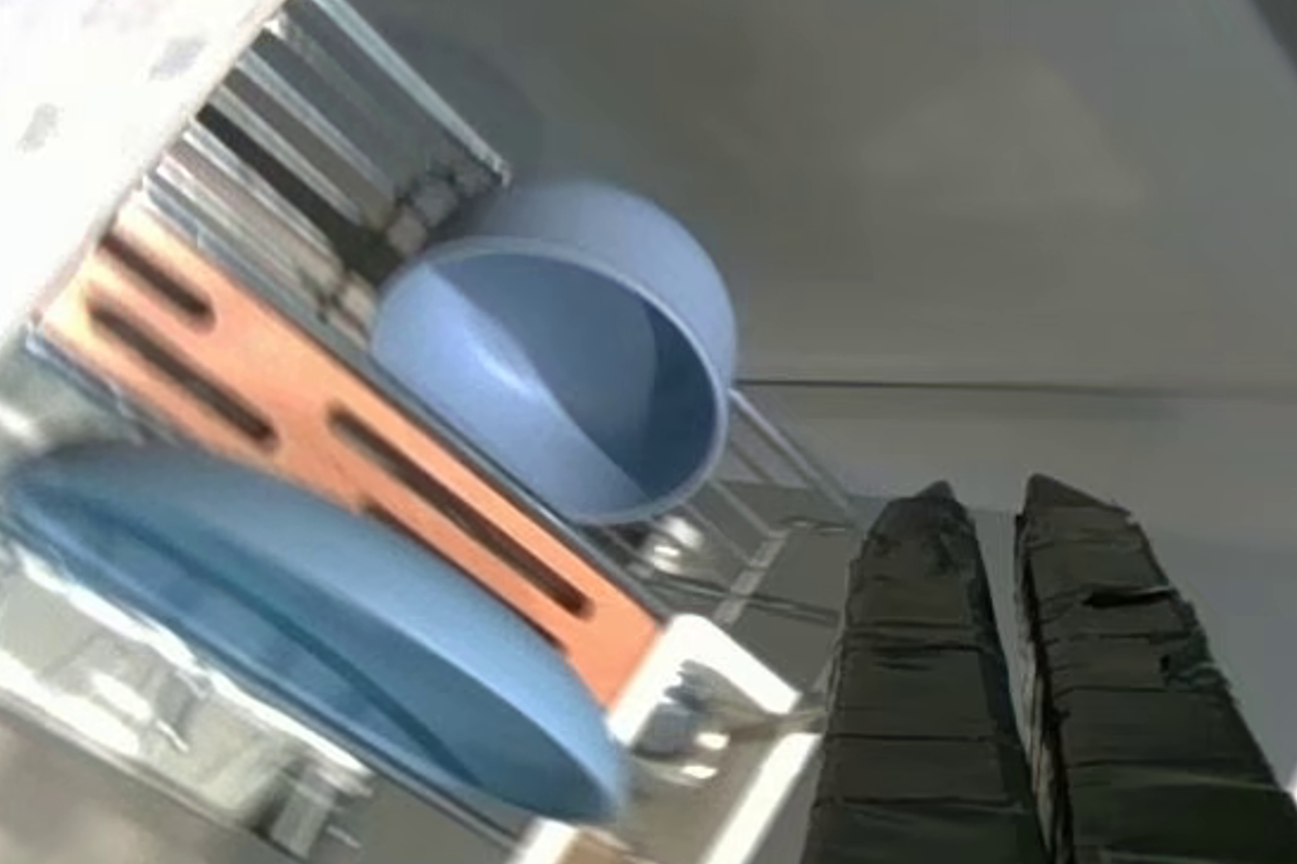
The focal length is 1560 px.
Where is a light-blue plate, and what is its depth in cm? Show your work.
Pixel: (284, 581)
Edge pixels: (53, 453), (627, 786)
Span in pixels = sqrt((627 - 53)^2 + (786 - 453)^2) = 664 px
True span: about 16.4 cm
Distance = focal length * true span / span in pixels = 1560 * 16.4 / 664 = 38.5 cm
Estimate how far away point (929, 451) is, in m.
0.75
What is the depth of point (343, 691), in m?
0.47
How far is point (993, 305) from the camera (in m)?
0.59
